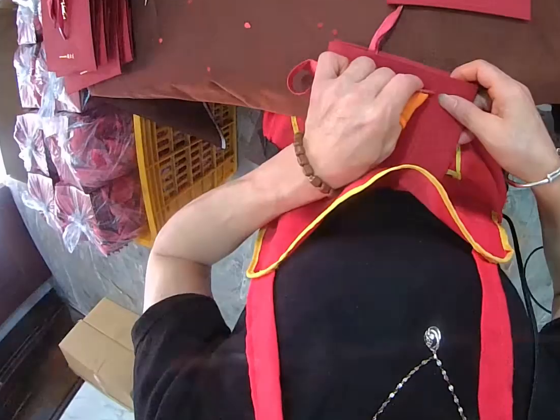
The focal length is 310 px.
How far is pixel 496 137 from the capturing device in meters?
0.188

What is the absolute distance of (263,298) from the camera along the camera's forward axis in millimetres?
206

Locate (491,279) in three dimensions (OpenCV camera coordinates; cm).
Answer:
(13.2, 4.9, 16.5)

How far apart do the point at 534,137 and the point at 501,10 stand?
0.128m

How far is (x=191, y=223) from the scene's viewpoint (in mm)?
278

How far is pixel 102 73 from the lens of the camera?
316mm

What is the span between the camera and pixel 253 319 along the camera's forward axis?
199mm

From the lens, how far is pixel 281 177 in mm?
253

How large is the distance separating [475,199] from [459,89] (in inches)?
5.04

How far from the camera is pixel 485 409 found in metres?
0.122

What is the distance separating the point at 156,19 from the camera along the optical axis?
0.974ft

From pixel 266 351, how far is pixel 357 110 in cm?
16.5

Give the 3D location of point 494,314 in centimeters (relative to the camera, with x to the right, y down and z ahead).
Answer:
(12.5, 6.8, 15.0)

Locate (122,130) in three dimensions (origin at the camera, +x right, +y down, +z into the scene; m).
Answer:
(-0.292, -0.130, 0.503)

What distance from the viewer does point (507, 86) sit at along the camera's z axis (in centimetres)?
17.6

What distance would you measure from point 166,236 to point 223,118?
63.0cm

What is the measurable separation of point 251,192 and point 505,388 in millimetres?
238
